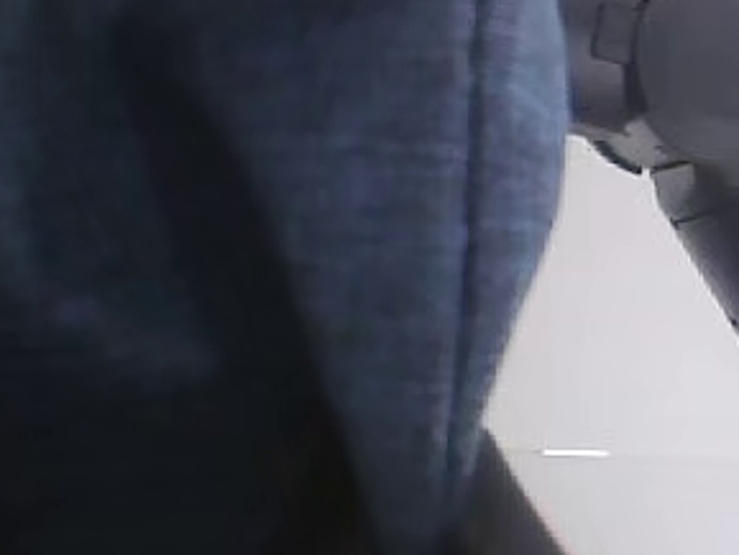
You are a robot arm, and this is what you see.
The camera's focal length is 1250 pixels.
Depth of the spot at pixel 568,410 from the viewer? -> 1112 millimeters
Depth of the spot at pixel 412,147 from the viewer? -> 98 millimeters
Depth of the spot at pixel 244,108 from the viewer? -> 103 millimeters
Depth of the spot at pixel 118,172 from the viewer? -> 111 millimeters
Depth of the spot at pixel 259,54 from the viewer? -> 102 millimeters
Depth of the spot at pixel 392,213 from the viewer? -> 99 millimeters
